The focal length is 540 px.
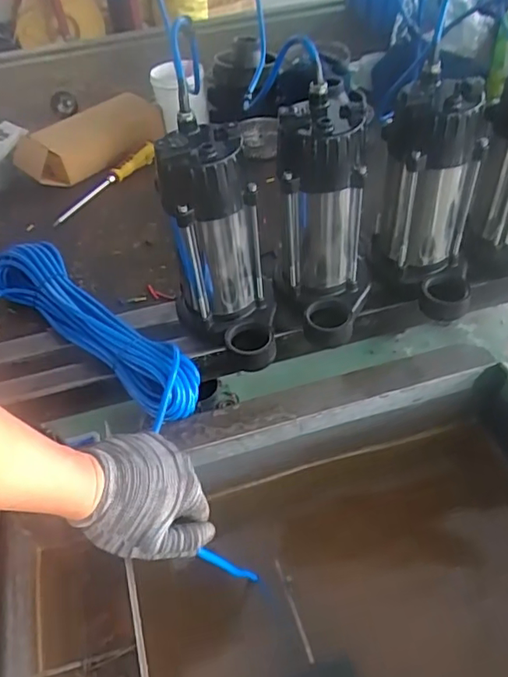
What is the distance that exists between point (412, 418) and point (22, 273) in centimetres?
52.1

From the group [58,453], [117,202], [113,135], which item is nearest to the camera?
[58,453]

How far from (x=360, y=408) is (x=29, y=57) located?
3.952 feet

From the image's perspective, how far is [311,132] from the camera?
1.766 ft

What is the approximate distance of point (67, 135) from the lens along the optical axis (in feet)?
2.96

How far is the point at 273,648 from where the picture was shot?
1.796ft

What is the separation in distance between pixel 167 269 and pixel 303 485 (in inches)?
13.75

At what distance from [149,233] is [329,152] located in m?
0.35

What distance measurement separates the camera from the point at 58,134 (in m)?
0.89

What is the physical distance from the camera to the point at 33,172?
3.031ft

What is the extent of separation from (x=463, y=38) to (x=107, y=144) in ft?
2.32

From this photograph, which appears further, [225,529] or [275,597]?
[225,529]

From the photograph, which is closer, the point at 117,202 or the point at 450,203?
the point at 450,203

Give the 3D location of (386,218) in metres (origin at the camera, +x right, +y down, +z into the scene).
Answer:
(0.166, -0.151, 0.681)

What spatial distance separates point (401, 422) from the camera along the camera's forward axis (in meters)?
0.64

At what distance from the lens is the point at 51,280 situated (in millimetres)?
695

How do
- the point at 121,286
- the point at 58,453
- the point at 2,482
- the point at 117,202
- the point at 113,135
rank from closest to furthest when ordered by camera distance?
the point at 2,482 < the point at 58,453 < the point at 121,286 < the point at 117,202 < the point at 113,135

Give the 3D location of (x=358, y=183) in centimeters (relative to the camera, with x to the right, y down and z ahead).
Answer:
(10.5, -15.8, 55.1)

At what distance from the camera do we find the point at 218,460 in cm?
58.3

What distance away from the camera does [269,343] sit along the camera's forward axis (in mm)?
597

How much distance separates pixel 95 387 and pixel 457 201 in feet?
1.53

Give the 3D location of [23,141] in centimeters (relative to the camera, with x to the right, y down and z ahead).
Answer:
(-37.5, -32.2, 88.5)
